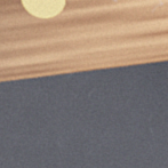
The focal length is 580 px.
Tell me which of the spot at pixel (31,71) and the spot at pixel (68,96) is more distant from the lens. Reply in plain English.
Comparing how far the spot at pixel (31,71) and the spot at pixel (68,96) are from the camera, the farther is the spot at pixel (68,96).
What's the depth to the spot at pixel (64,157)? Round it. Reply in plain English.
The spot at pixel (64,157) has a depth from the camera of 1.19 m.
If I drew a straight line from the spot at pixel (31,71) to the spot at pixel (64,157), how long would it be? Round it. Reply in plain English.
The spot at pixel (31,71) and the spot at pixel (64,157) sit about 0.94 m from each other.
